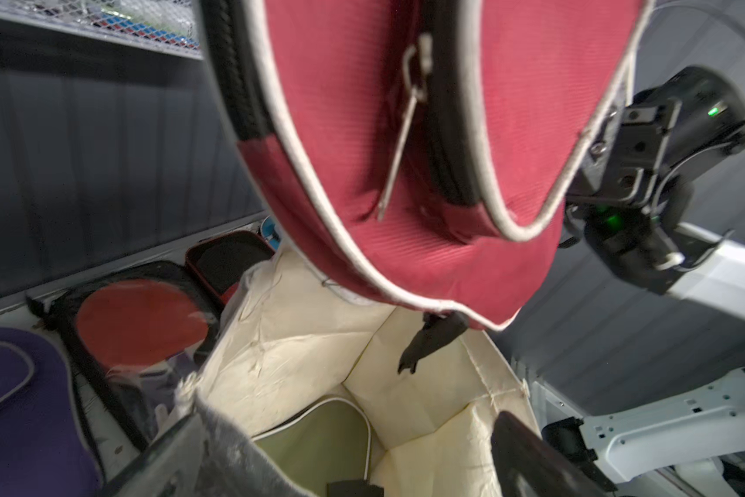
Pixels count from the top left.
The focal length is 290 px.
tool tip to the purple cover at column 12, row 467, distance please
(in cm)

The gap is 40.5 centimeters.

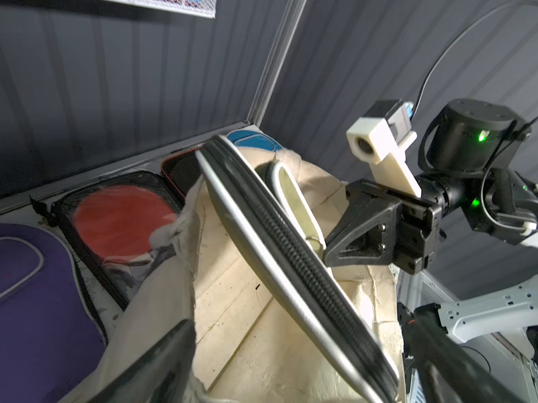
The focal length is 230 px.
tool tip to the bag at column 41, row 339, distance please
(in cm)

The gap is 42.9 centimeters.

